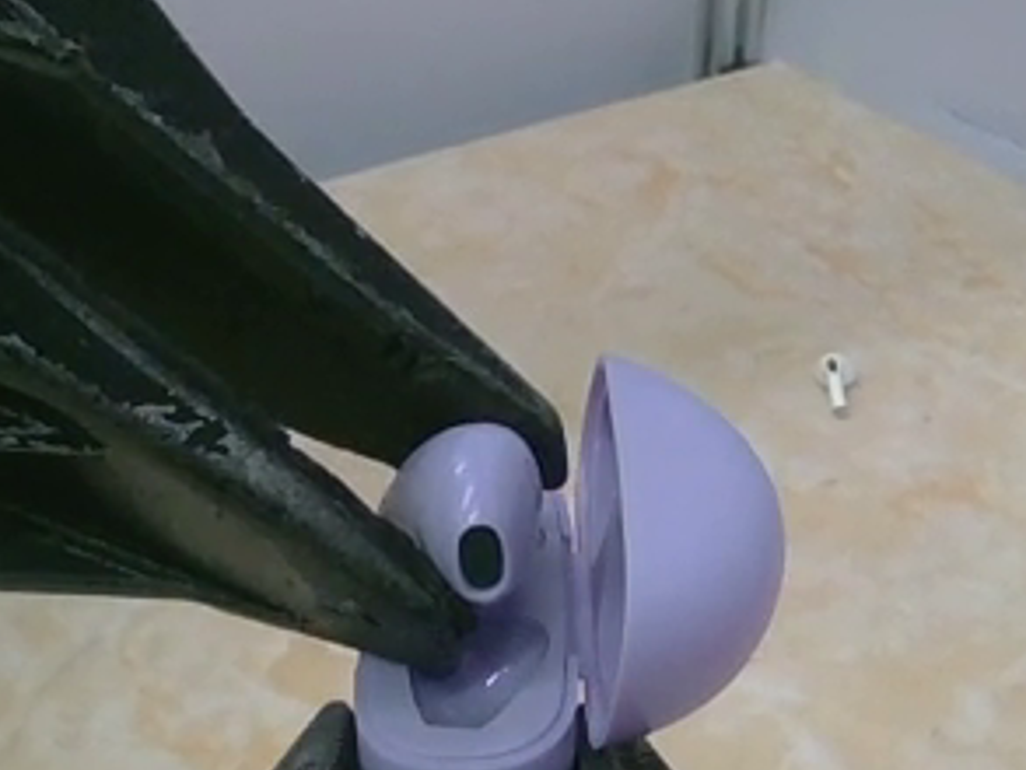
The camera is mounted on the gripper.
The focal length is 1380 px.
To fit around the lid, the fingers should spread 0.02 m.
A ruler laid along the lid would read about 0.03 m.
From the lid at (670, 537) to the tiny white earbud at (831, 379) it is 0.47 m.
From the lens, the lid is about 0.12 m away.
